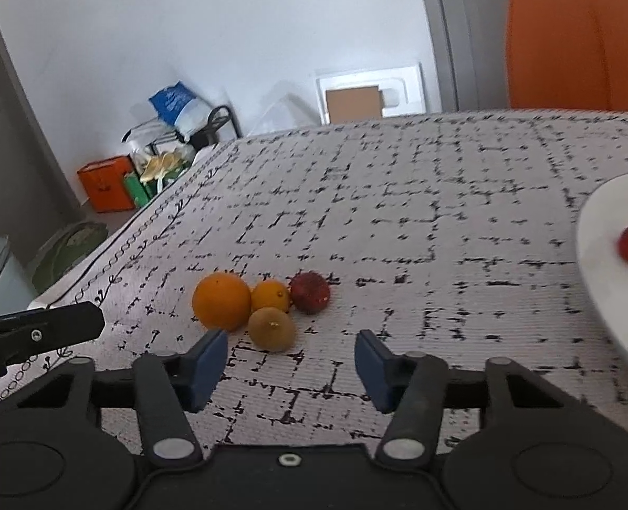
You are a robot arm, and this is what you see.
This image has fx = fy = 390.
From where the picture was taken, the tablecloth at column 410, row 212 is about 0.29 meters away.
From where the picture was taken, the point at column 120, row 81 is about 1.90 meters away.
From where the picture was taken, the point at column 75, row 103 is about 2.06 meters away.
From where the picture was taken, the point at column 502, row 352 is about 0.18 meters away.
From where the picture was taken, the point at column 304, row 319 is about 0.24 meters away.
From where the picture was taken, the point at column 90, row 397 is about 0.07 meters away.
